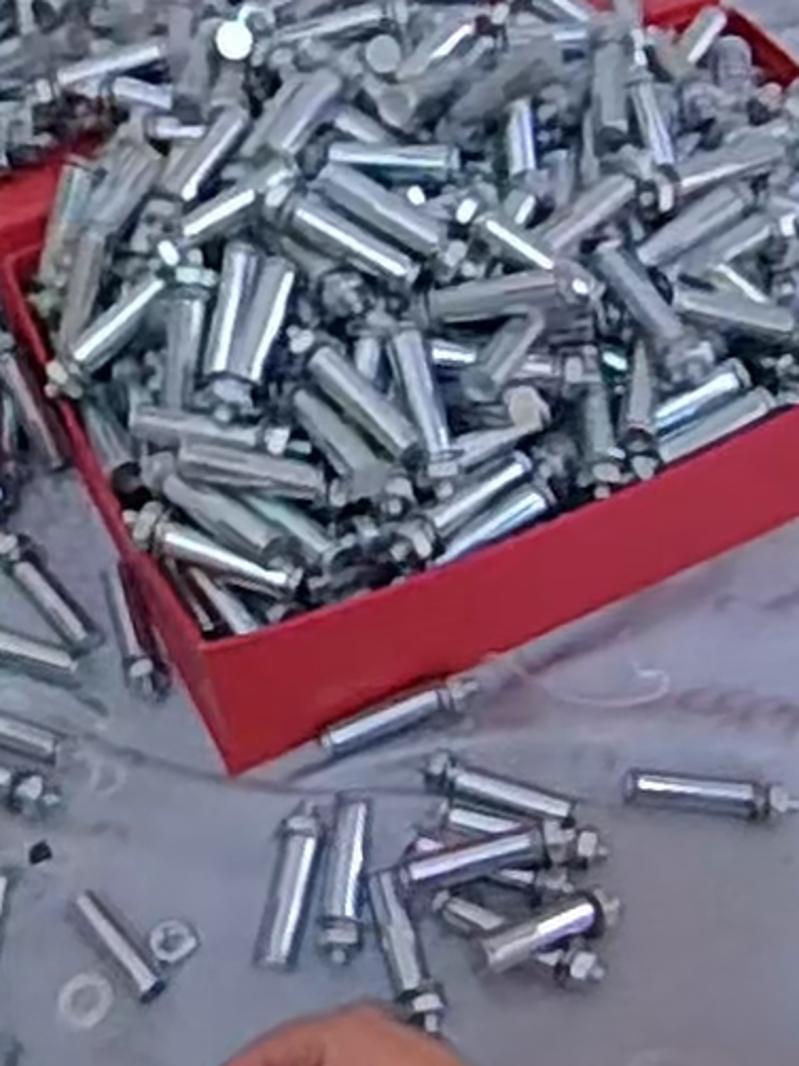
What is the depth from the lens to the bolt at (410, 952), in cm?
45.7
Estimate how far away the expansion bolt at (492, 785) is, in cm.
48.6
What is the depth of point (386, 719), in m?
0.499
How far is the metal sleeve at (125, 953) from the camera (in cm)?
46.0
